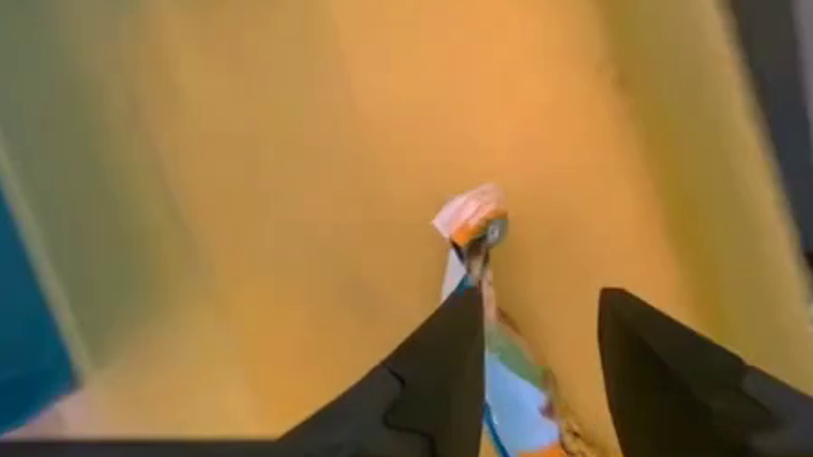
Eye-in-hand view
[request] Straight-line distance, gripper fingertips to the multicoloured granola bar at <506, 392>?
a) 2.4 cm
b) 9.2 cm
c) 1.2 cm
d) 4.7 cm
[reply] b
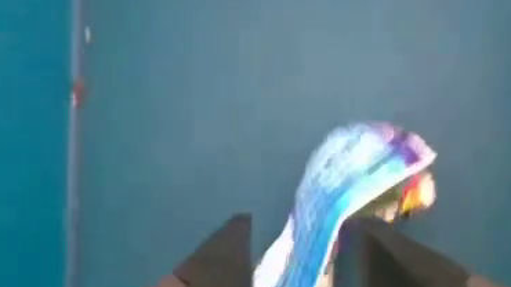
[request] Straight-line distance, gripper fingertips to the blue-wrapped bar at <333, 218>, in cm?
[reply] 1.3 cm
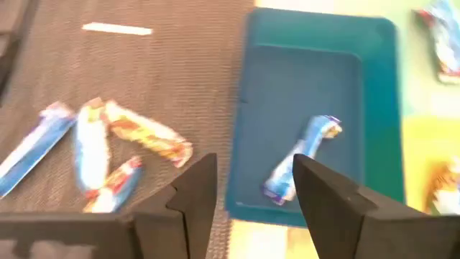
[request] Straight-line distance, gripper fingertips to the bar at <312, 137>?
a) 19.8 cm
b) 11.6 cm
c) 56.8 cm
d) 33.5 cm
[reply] a
